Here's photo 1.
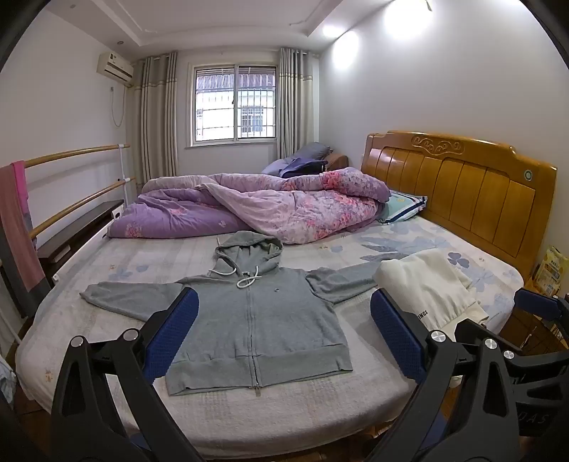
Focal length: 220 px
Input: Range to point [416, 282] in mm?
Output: 398
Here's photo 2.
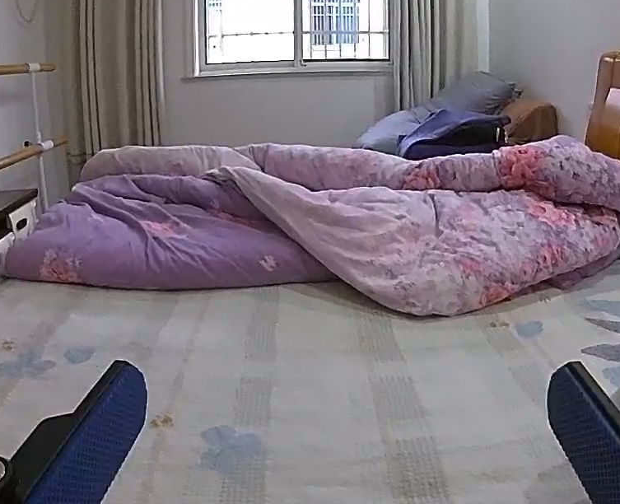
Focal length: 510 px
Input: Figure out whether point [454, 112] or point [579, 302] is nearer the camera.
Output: point [579, 302]
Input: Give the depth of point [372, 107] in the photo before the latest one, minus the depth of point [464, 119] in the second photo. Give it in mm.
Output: -455
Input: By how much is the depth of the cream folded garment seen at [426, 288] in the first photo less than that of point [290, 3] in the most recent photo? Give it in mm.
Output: 2904
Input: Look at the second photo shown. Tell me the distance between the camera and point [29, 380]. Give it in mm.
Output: 718
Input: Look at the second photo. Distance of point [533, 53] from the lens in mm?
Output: 2604
